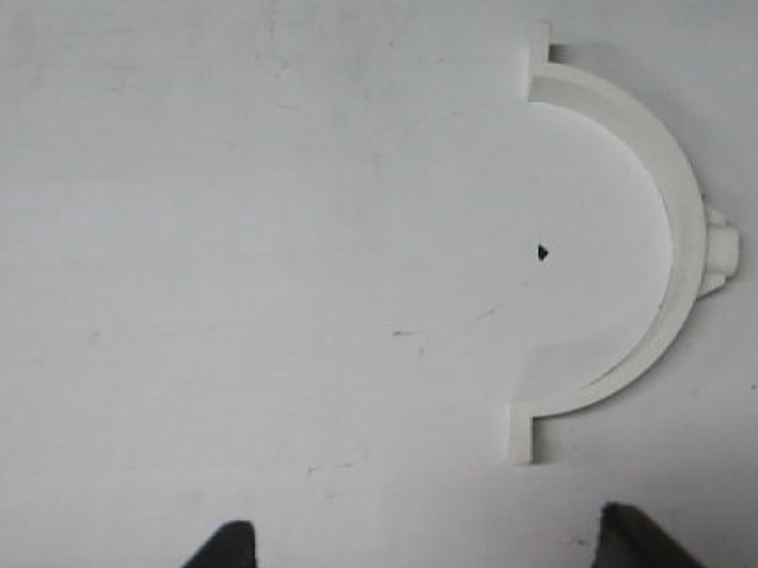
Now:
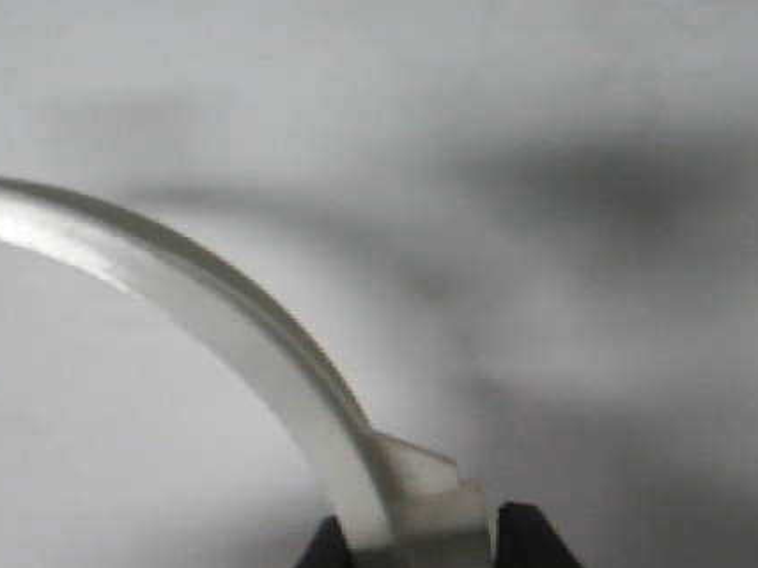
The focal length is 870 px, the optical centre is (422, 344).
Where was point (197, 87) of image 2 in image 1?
out of view
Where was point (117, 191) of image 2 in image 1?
out of view
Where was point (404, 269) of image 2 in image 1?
out of view
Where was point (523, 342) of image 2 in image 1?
out of view
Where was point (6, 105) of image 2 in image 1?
out of view
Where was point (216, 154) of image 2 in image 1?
out of view
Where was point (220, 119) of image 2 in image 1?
out of view
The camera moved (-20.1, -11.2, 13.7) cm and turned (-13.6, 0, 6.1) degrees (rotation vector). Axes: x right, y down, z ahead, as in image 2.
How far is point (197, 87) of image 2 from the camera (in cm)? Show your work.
In image 1: out of view, so can't triangulate
Depth by eye ≈ 16.4 cm
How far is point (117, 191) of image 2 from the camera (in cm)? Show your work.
In image 1: out of view, so can't triangulate
Depth by eye ≈ 16.7 cm
